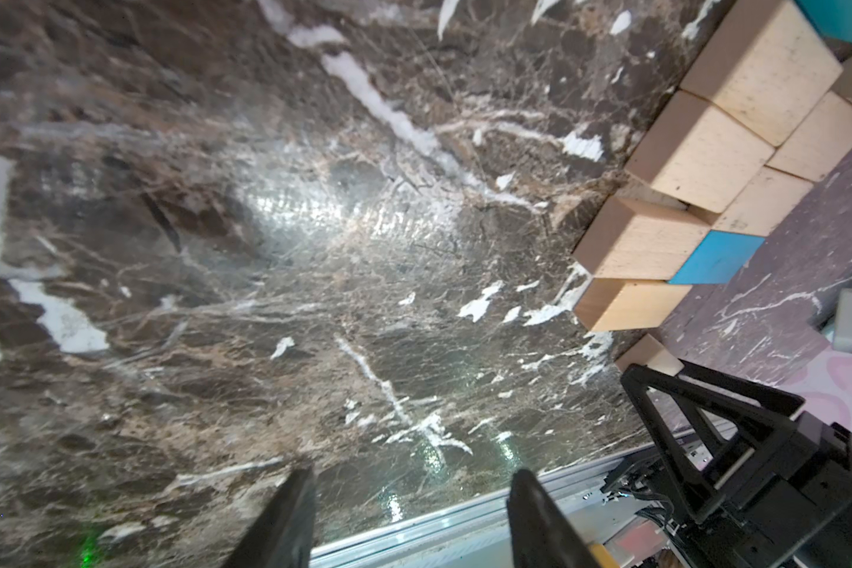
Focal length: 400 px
can u tell if the tan block seen at (763, 68) is left or right of gripper
Return JSON.

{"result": "right"}

To get my fingers lined up with the teal rectangular block seen at (725, 249), which way and how far do I move sideways? (Unit: cm) Return JSON. Positive means left.

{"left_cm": -15.5}

how far forward must the claw go to be level with the tan block seen at (763, 68)
(Unit: cm) Return JSON.

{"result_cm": 7.7}

